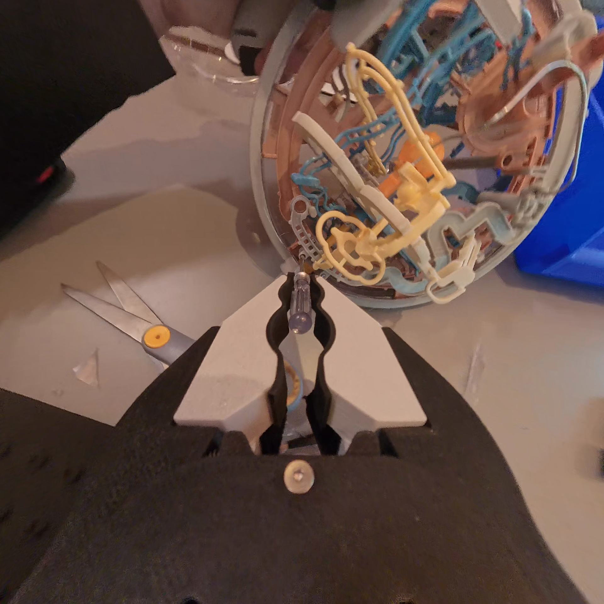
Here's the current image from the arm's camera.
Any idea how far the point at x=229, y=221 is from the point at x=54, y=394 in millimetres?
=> About 185 mm
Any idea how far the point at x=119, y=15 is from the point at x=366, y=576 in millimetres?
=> About 248 mm
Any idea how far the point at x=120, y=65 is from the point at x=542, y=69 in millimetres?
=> About 231 mm
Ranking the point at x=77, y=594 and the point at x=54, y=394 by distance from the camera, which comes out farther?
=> The point at x=54, y=394
